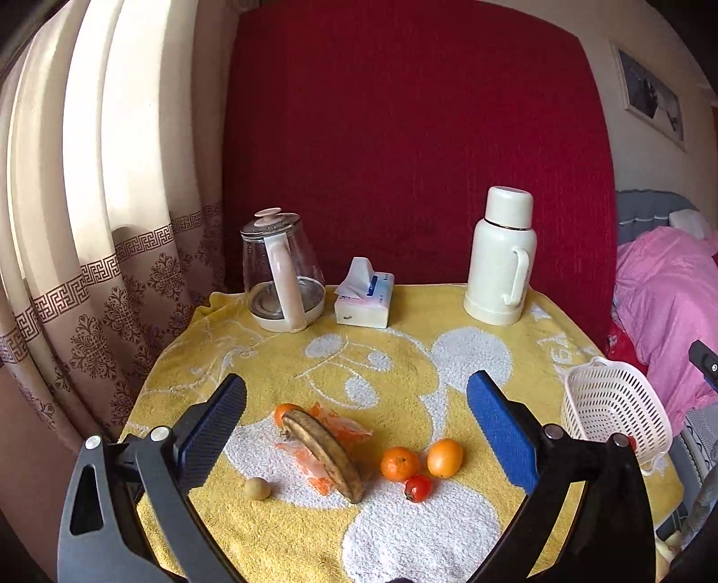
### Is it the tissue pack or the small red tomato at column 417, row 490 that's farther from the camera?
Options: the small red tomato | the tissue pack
the tissue pack

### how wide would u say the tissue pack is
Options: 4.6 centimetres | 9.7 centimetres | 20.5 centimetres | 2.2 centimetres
9.7 centimetres

